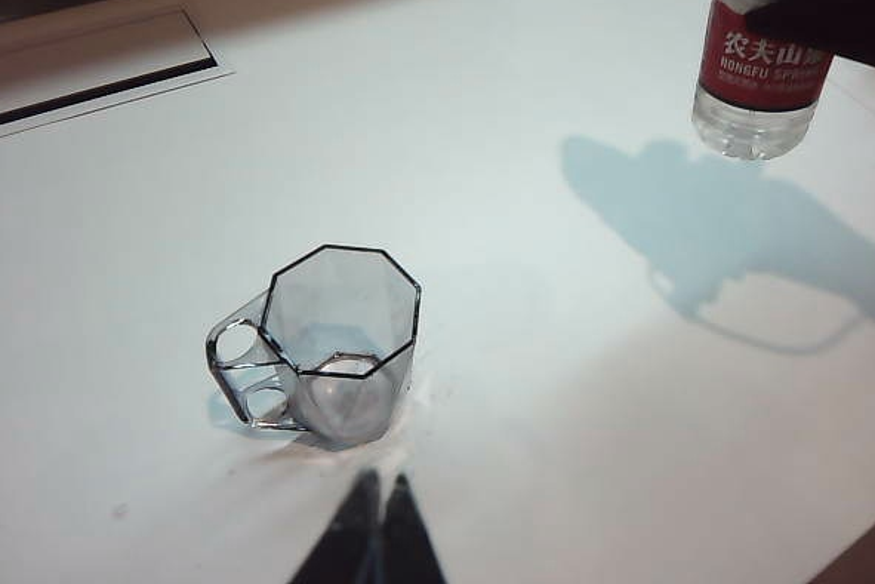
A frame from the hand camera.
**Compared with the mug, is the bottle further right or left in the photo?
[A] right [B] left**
A

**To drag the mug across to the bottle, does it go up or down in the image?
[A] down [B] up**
B

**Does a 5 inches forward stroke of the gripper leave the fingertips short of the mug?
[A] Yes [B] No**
A

